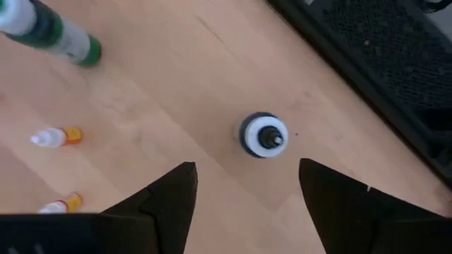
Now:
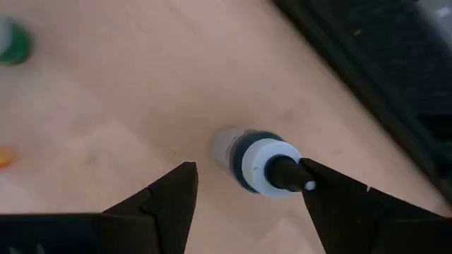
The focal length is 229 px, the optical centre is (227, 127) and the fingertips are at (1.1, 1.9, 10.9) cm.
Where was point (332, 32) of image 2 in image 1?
[331, 39]
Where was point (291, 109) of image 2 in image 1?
[298, 101]
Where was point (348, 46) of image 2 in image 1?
[348, 51]
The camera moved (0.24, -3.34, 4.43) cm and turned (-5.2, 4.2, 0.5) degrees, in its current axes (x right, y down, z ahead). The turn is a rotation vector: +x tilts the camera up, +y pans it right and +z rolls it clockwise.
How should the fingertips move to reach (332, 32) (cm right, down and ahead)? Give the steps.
Same point in image 1: (331, 39)
Lens distortion: small, but the shift is too small to rely on once the turn is undone
Depth by eye ≈ 17.5 cm
Right of the camera ≈ 8.1 cm
Down from the camera ≈ -7.4 cm
From the fingertips = (right, down, depth) - fingertips = (8.1, -7.4, 17.5) - (1.1, 1.9, 10.9) = (7.0, -9.3, 6.6) cm
Is that point where the fingertips would close? no
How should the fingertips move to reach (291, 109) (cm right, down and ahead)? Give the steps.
Same point in image 1: (298, 101)
Lens distortion: small
Without the rotation = (298, 101) rotated by (5.2, -4.2, -0.5) degrees = (281, 80)
Parallax in y = 80 - 109 = -29 px
Pixels from centre = 80 - 127 = -47 px
Depth = (focal length · move down - pixels from centre · move ahead) / parallax = (229 · (-3.34) - (-47) · 4.43) / (-29) = (-764.86 - (-208.21)) / (-29) = -556.65 / (-29) = 19.2 cm
Right of the camera = (x - centre x) · depth / focal length = (291 - 227) · 19.2 / 229 = 5.4 cm
Down from the camera = (y - centre y) · depth / focal length = (109 - 127) · 19.2 / 229 = -1.5 cm
From the fingertips = (right, down, depth) - fingertips = (5.4, -1.5, 19.2) - (1.1, 1.9, 10.9) = (4.3, -3.4, 8.3) cm
Is that point where the fingertips would close? no
